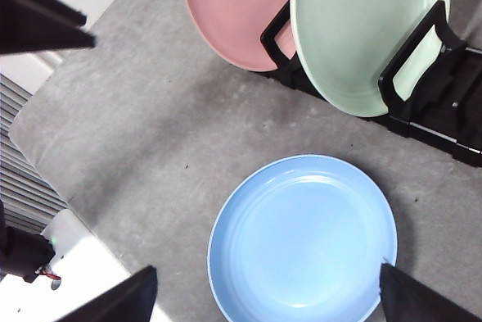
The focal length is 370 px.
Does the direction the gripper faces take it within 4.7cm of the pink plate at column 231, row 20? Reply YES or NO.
NO.
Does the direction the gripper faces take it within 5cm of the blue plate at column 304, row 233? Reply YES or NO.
NO.
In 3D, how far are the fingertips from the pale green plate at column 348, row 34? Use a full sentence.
Measured at the fingertips, my distance to the pale green plate at column 348, row 34 is 31.3cm.
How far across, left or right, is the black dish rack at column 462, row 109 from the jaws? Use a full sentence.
In the left-right direction, the black dish rack at column 462, row 109 is displaced from the claw by 16.7cm to the right.
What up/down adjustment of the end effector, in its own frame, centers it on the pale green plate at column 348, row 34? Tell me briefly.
Move the gripper 8.2cm up.
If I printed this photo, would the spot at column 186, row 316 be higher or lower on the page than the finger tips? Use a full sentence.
In the photo, the spot at column 186, row 316 appears lower than the finger tips.
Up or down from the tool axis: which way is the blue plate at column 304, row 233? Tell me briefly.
Go down.
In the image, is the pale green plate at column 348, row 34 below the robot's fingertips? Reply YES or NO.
NO.
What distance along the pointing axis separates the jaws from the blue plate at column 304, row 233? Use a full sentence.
Along where the gripper points, the separation between its tips and the blue plate at column 304, row 233 is 24.1cm.
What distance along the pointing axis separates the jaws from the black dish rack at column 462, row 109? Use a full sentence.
Moving straight along its axis, the tool tip reaches the level of the black dish rack at column 462, row 109 after 21.8cm.
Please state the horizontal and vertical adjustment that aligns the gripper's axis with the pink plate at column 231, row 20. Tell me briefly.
It's 4.6cm to the left and 10.0cm up.
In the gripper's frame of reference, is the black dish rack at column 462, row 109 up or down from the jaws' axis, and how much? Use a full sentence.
From the hand camera's perspective, the black dish rack at column 462, row 109 is offset from the gripper centerline by 2.0cm up.
